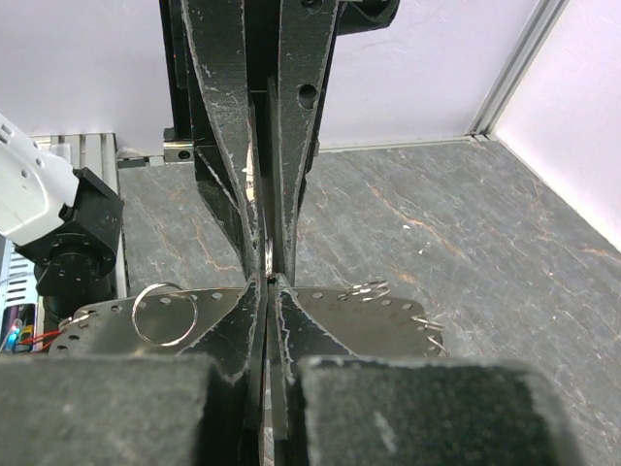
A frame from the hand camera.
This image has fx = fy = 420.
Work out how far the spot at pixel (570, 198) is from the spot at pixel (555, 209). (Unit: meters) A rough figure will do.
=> About 0.05 meters.
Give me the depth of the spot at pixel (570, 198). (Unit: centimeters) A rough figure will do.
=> About 75 centimeters.
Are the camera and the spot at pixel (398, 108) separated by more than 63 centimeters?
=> Yes.
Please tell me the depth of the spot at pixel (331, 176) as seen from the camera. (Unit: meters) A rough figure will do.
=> About 0.67 meters.
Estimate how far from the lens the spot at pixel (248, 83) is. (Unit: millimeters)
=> About 157 millimeters.
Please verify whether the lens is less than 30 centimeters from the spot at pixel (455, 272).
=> No.
